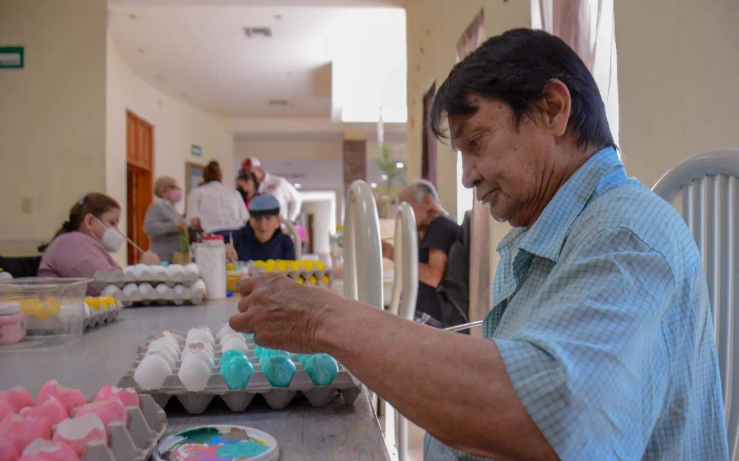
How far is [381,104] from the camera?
10.7m

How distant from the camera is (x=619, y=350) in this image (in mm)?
584

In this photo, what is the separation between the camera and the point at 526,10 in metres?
2.95

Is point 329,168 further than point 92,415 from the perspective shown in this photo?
Yes

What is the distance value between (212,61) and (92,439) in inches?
336

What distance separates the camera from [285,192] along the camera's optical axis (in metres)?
7.30

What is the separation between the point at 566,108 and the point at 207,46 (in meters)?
7.73

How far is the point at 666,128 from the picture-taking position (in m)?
1.73

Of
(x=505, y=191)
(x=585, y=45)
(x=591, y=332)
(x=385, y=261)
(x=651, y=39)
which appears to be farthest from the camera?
(x=385, y=261)

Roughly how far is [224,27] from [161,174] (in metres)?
3.43

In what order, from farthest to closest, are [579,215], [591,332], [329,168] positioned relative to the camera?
[329,168] → [579,215] → [591,332]

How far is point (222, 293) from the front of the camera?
251 centimetres

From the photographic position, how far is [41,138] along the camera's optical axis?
634 cm

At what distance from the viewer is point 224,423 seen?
845 mm

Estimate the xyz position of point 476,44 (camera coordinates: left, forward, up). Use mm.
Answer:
(-650, 3721, 1131)

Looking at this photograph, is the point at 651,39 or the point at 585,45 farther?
the point at 585,45

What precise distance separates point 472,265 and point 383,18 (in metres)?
4.54

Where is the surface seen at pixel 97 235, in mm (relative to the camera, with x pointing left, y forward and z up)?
(1365, 3072, -26)

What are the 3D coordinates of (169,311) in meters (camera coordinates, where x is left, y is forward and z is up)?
(0.68, 2.09, -0.28)

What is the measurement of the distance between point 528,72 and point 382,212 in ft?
21.8

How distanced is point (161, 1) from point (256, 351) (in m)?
6.22

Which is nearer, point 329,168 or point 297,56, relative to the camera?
point 297,56

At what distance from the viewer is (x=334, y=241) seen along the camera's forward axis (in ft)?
20.1
